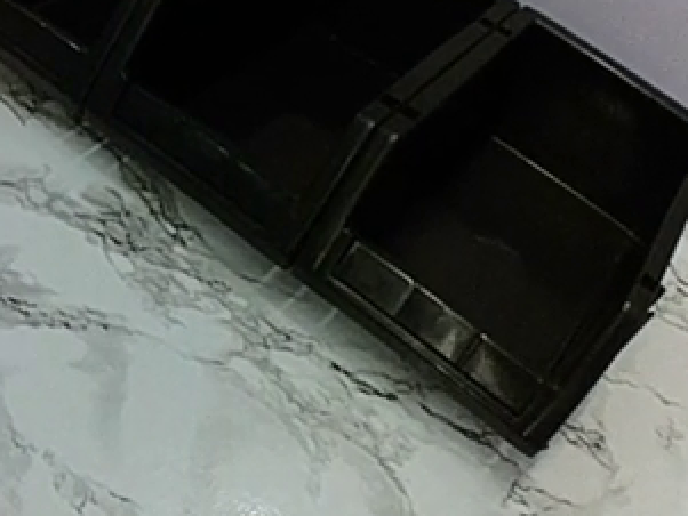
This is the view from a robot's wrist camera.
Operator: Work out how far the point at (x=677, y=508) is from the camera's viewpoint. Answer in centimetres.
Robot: 31.4
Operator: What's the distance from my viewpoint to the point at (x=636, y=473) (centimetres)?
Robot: 32.0
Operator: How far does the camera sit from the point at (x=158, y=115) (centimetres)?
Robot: 32.3
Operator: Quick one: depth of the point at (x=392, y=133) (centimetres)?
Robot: 29.2
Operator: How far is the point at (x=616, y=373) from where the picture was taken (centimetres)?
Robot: 35.1
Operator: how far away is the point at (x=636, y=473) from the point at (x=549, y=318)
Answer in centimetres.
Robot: 8.2
